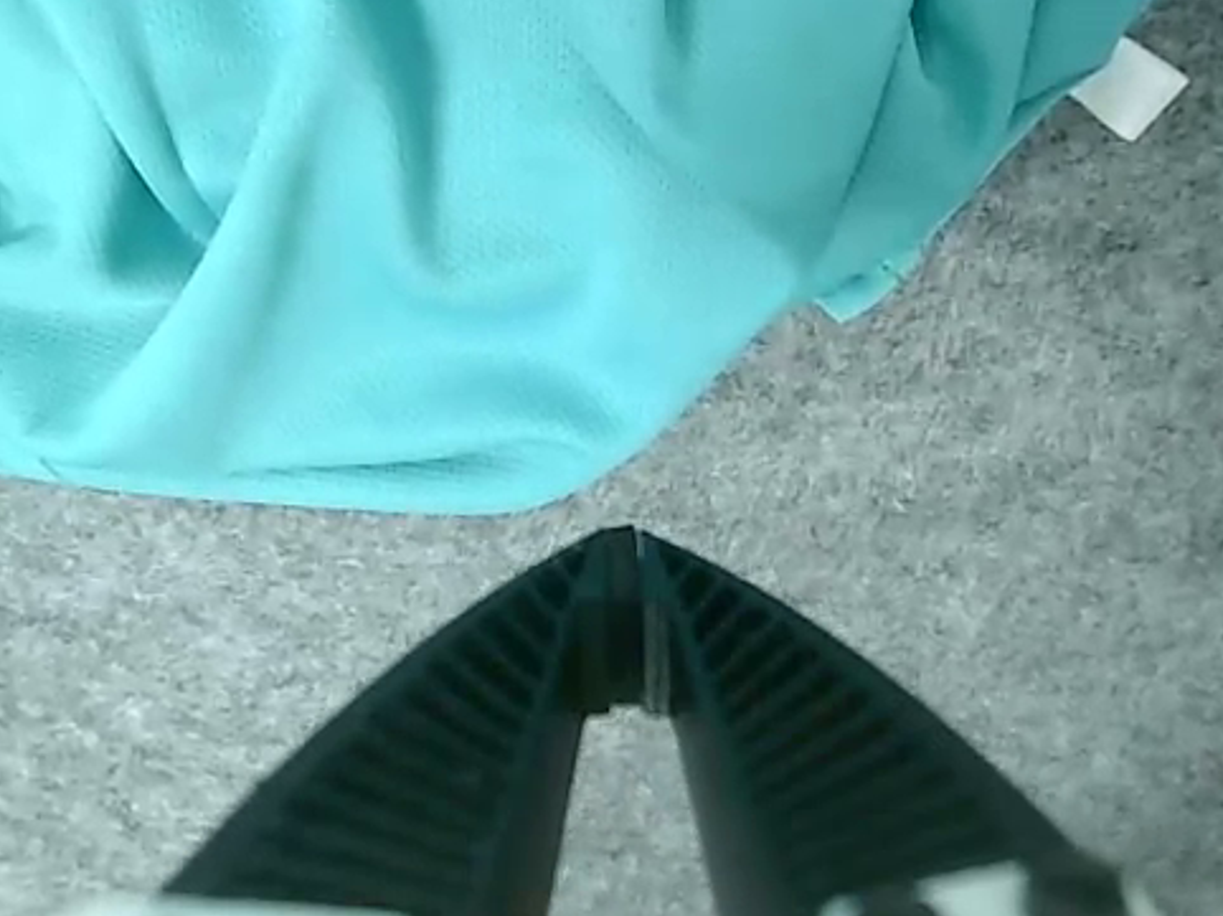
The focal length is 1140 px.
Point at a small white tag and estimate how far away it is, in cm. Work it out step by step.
Pixel: (1135, 85)
Edge pixels: (1101, 120), (1158, 58)
Size in pixels = √((1158 - 1101)² + (120 - 58)²) = 84 px
True size ≈ 1.2 cm
Distance = focal length × true size / size in pixels = 1140 × 1.2 / 84 = 16.3 cm
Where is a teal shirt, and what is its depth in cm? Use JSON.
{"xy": [386, 115], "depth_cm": 15.9}
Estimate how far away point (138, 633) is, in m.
0.223
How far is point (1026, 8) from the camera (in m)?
0.161
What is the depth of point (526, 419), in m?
0.191
